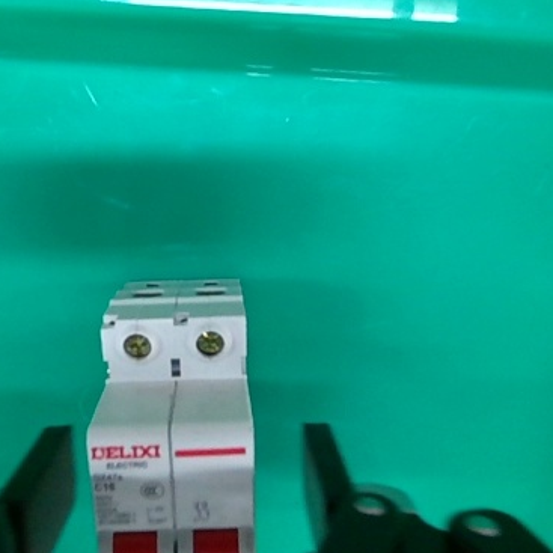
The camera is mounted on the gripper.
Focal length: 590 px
<question>Check whether the circuit breaker @ (174, 440) sits less than 1.8 centimetres away from the jaw tips. Answer yes or no.</question>
<answer>No</answer>
